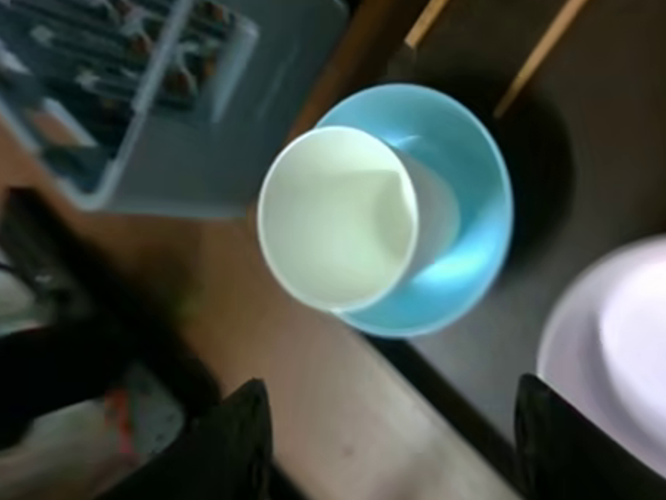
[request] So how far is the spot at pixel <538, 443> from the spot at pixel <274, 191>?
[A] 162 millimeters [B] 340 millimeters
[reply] [A]
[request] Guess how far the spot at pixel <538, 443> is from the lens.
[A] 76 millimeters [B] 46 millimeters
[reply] [A]
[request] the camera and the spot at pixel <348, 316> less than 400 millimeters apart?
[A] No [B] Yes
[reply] [B]
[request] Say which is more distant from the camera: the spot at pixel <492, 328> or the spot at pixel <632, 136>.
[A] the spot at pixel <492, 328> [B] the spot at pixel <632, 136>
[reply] [A]
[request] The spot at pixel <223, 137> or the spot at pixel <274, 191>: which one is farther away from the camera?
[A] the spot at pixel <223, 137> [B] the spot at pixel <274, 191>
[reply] [A]
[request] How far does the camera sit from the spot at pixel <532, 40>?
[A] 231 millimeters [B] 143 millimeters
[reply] [A]
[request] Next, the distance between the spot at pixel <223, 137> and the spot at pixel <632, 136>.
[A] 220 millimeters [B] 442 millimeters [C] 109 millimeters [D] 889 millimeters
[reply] [A]
